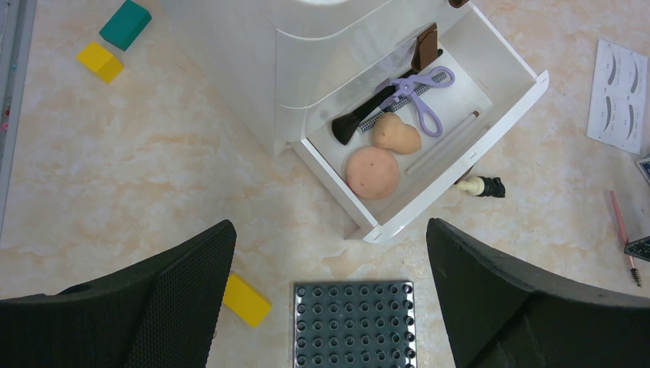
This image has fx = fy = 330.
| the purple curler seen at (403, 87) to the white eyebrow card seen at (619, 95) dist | 33.0 centimetres |
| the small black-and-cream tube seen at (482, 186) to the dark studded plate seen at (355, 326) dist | 20.6 centimetres |
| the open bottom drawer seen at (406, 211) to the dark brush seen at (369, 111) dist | 12.7 centimetres |
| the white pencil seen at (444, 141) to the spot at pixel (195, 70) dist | 29.3 centimetres |
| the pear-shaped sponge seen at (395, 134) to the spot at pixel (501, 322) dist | 27.1 centimetres |
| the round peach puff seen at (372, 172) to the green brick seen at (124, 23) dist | 30.4 centimetres |
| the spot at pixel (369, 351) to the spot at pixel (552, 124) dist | 36.3 centimetres |
